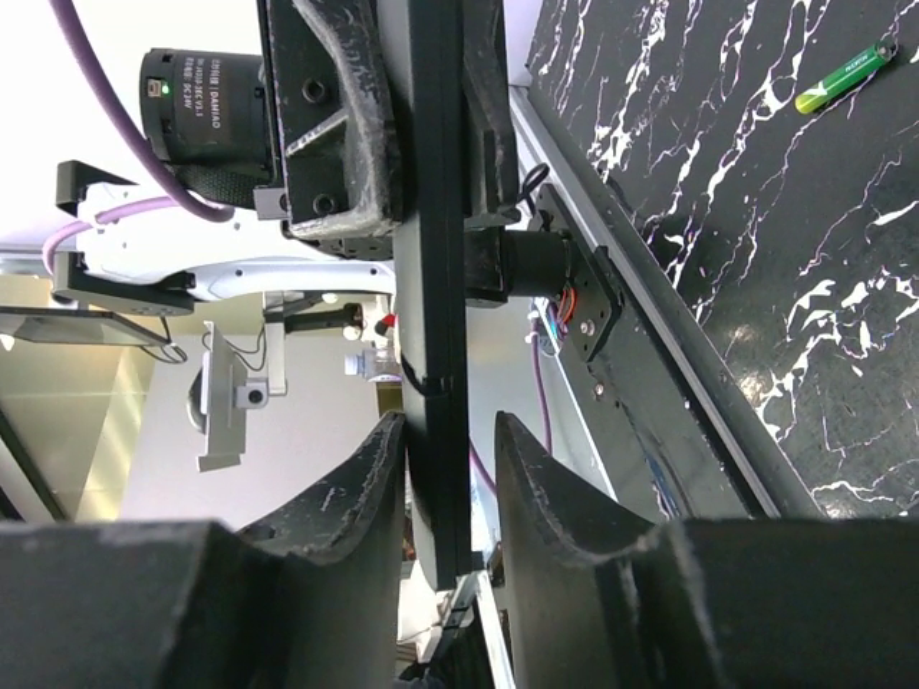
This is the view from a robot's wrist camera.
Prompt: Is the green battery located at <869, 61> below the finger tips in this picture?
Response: no

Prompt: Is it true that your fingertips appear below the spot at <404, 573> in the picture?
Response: no

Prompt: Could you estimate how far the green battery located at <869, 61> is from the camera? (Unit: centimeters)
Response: 24.9 centimetres

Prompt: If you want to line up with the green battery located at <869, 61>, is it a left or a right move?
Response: right

